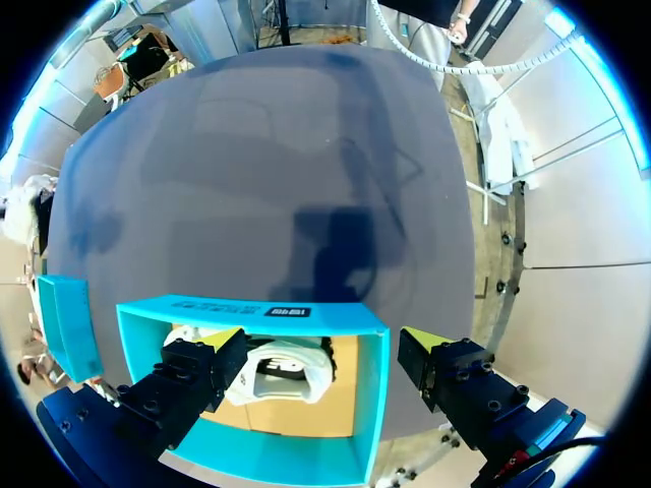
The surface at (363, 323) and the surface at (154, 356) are 0.361 metres apart.
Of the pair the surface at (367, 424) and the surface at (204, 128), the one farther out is the surface at (204, 128).
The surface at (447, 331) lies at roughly 0.336 metres from the camera.
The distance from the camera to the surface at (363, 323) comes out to 0.219 metres.
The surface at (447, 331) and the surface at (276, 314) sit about 0.312 metres from each other.
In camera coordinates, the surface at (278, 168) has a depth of 0.356 metres.
